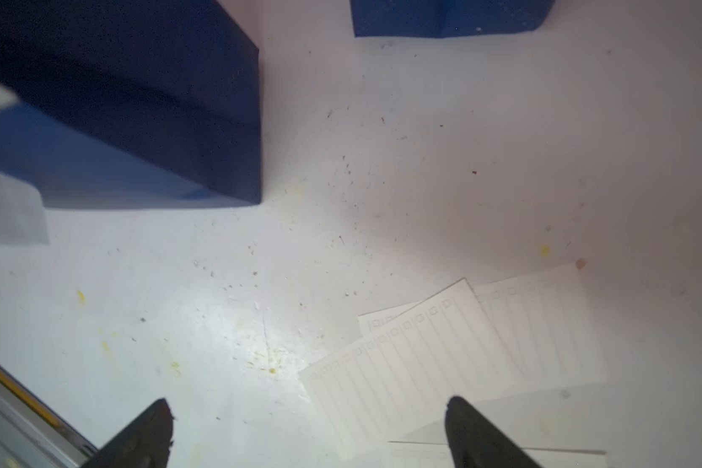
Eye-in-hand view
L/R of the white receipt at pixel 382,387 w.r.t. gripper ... right
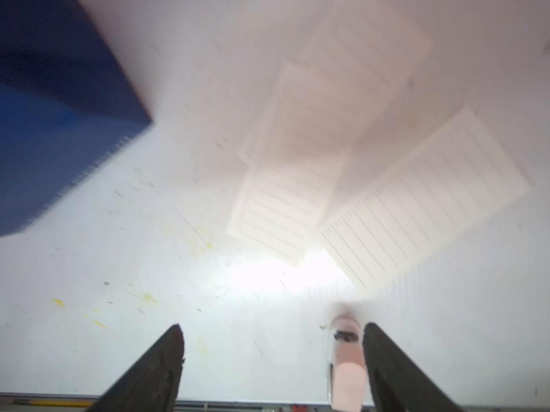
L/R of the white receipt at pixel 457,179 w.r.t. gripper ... right
